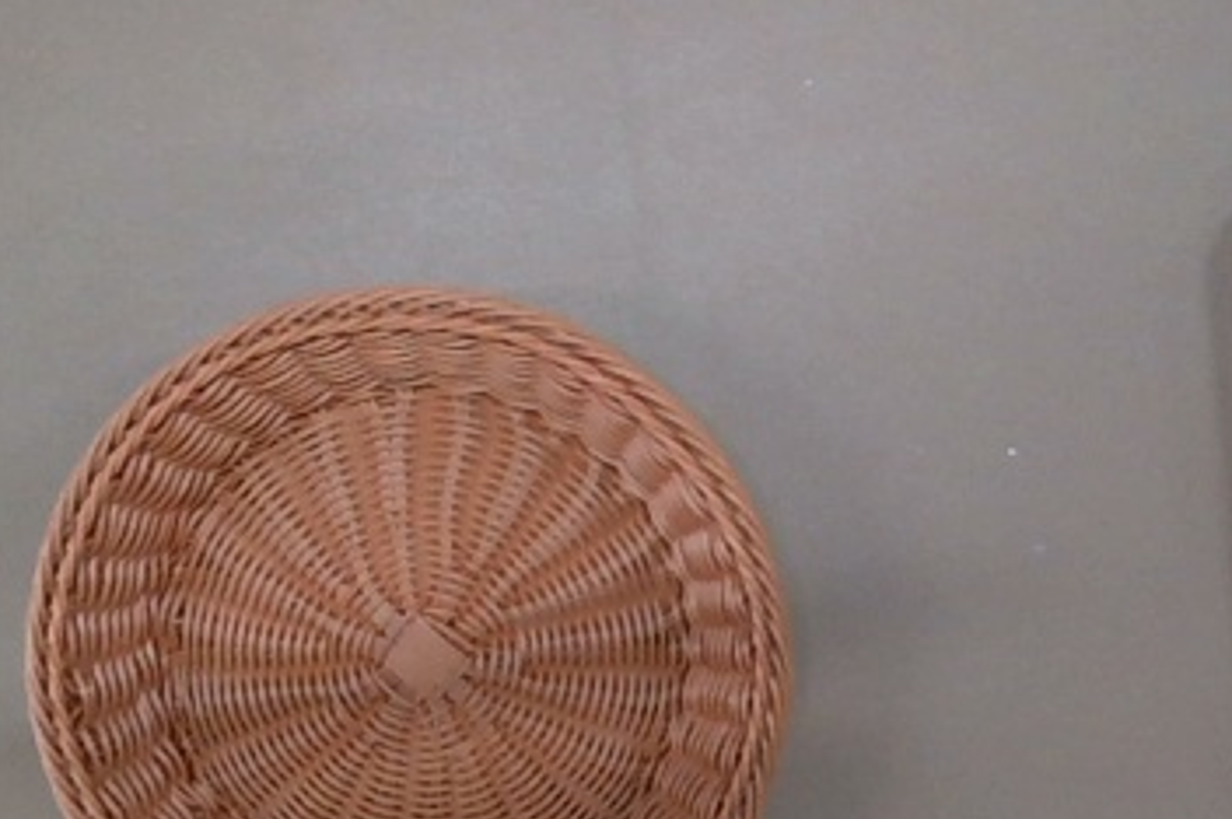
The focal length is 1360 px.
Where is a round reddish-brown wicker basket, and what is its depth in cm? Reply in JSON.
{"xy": [414, 670], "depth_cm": 56.7}
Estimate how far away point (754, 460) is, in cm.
56.8
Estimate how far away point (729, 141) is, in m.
0.547
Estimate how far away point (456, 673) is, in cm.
56.7
